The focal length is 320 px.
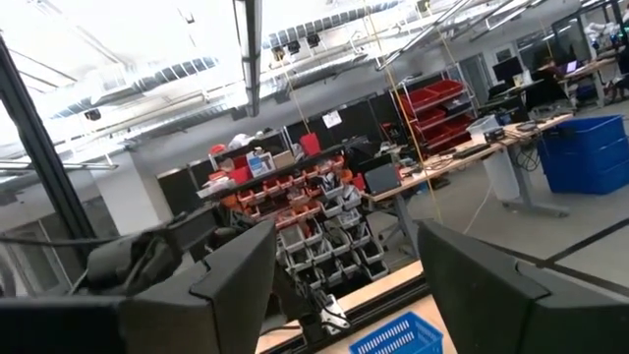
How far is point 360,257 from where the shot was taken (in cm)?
244.3

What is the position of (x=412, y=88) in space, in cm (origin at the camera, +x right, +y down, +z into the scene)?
(158.1, -148.3, 513.8)

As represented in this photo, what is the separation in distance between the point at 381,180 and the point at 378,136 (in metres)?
2.709

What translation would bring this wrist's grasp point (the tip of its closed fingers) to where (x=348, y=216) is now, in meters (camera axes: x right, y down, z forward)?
(0.241, 0.268, 2.297)

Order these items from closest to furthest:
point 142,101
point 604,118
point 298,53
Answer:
1. point 604,118
2. point 142,101
3. point 298,53

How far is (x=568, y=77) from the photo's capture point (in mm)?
4824

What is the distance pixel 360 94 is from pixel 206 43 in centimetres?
243.2

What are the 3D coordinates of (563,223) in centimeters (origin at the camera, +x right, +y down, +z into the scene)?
(198.7, 35.6, 249.9)

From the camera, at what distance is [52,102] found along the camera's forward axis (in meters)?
3.479

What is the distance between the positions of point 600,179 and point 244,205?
9.876 ft

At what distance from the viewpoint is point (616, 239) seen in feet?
6.793

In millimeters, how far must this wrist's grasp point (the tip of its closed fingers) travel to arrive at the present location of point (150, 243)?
278

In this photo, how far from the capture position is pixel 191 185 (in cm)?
455.2

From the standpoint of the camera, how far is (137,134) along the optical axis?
455.3 centimetres

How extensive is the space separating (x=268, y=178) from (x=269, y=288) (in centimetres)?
229.4

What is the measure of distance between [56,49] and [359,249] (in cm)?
340.7

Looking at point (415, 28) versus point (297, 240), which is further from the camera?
point (415, 28)

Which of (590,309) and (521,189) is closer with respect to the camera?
(590,309)

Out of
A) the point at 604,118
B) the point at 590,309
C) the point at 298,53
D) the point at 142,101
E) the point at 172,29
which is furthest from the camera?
the point at 298,53

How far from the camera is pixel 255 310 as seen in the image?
0.081m

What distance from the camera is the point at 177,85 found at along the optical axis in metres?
4.088

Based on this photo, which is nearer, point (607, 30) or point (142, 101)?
point (142, 101)

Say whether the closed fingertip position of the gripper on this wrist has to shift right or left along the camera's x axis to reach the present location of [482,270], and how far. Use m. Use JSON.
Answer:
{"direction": "right", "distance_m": 0.027}

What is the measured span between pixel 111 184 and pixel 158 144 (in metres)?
0.936

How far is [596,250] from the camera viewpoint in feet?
6.733

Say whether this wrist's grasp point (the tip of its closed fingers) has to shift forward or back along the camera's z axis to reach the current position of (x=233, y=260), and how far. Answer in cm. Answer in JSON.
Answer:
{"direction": "back", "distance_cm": 3.6}

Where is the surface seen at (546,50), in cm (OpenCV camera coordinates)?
(374.6, -207.6, 505.0)
